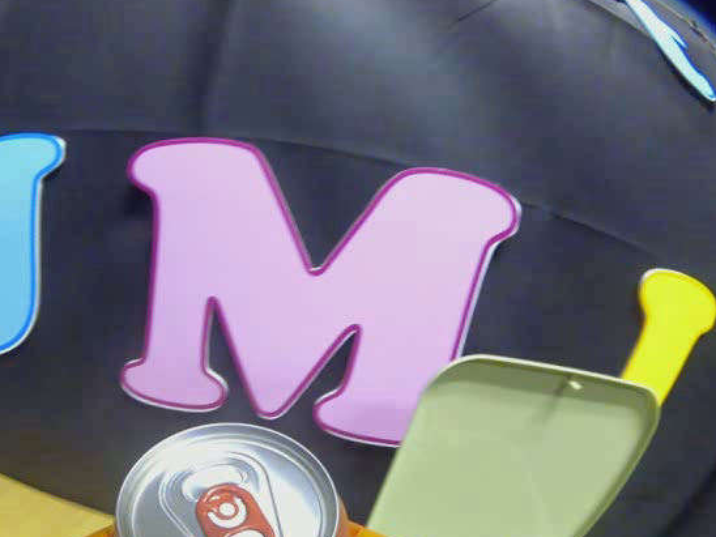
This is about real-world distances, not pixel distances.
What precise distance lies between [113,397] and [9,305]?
6.85 inches

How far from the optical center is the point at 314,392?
0.393 meters

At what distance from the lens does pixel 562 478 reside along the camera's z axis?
0.773ft

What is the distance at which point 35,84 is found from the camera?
12.39 inches

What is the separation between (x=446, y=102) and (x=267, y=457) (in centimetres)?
37.3

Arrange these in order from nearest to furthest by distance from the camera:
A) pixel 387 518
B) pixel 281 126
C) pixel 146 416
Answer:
pixel 387 518 < pixel 281 126 < pixel 146 416

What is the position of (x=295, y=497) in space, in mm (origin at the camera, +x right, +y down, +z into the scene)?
(-12, 63, 89)

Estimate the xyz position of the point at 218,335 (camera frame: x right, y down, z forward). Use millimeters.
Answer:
(-131, 71, 378)

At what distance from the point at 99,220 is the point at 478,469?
0.401 metres

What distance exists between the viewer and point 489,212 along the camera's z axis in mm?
375

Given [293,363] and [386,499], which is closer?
[386,499]

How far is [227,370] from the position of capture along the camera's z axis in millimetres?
385

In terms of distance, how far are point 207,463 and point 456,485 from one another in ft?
0.666

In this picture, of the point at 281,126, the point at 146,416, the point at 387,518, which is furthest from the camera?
the point at 146,416

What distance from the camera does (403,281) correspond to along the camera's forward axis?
0.378 metres

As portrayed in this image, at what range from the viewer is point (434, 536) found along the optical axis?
232 millimetres

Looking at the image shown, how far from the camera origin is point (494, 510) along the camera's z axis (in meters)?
0.234

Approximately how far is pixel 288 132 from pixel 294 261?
133mm

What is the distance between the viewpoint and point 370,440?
1.313 feet

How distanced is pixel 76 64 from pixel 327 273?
0.357 metres

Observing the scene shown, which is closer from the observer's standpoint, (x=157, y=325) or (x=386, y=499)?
(x=386, y=499)

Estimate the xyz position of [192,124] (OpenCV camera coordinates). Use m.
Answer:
(-0.138, -0.156, 0.349)
